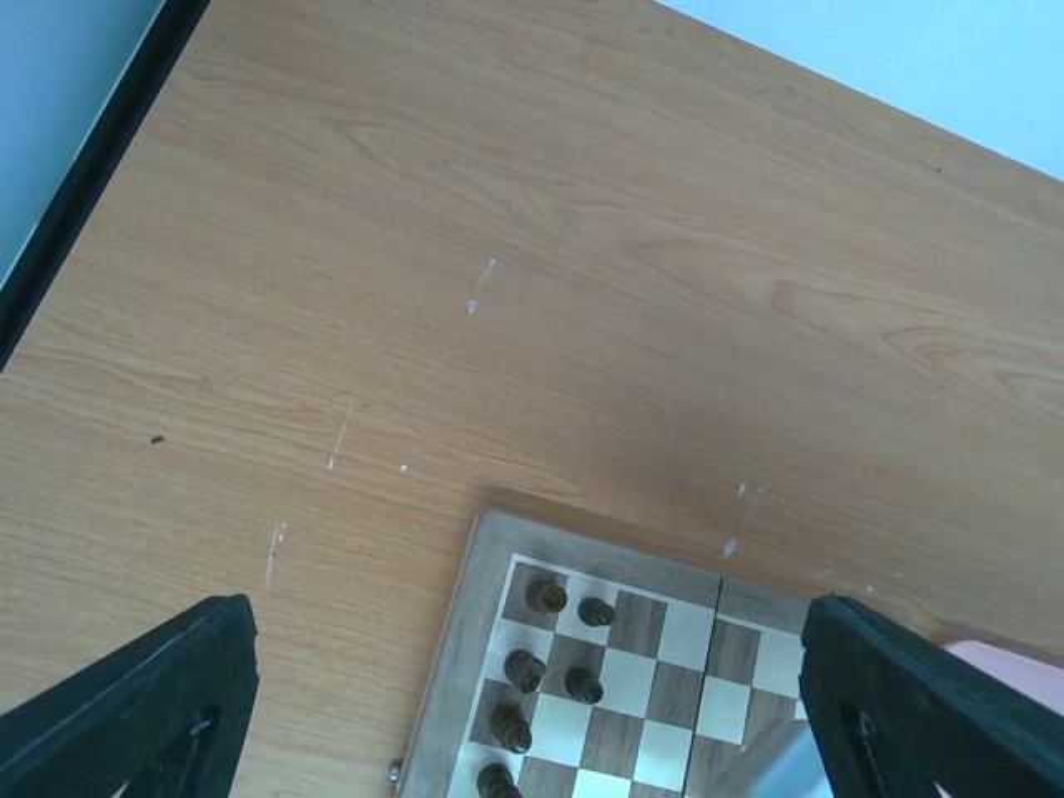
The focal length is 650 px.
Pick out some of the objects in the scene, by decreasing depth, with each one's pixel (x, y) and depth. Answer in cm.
1. pink plastic object: [1019, 677]; 42.0 cm
2. folding chessboard: [632, 674]; 34.8 cm
3. black chess piece: [596, 612]; 33.1 cm
4. black chess piece: [544, 596]; 32.6 cm
5. black chess piece: [582, 684]; 32.2 cm
6. black chess piece: [522, 669]; 31.7 cm
7. black chess piece: [507, 724]; 31.5 cm

